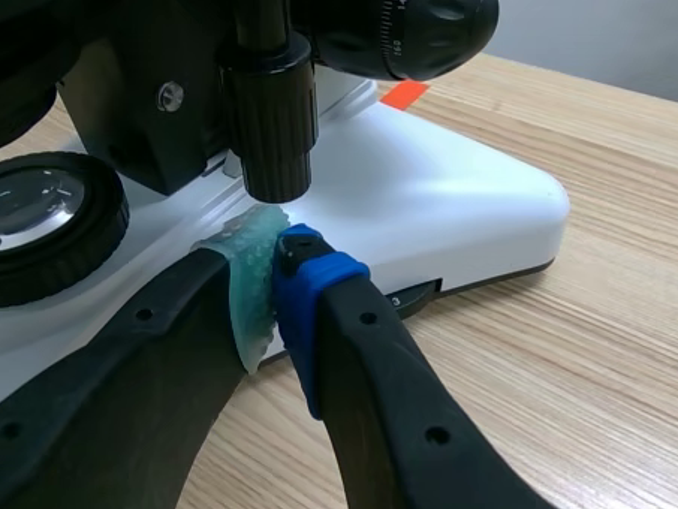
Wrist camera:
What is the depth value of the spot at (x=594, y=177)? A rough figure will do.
Relative to the camera, the spot at (x=594, y=177) sits at a depth of 32 cm.

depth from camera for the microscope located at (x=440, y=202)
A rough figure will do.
From the viewpoint of this photo, the microscope located at (x=440, y=202) is 23 cm away.

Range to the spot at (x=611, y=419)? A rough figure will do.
From where the picture was taken, the spot at (x=611, y=419) is about 22 cm away.

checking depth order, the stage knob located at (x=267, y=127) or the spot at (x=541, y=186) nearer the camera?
Between the stage knob located at (x=267, y=127) and the spot at (x=541, y=186), the lens is nearest to the stage knob located at (x=267, y=127).

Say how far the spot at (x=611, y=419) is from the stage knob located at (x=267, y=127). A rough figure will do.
Going straight from the spot at (x=611, y=419) to the stage knob located at (x=267, y=127) covers 17 cm.

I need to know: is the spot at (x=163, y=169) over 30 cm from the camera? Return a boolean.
false

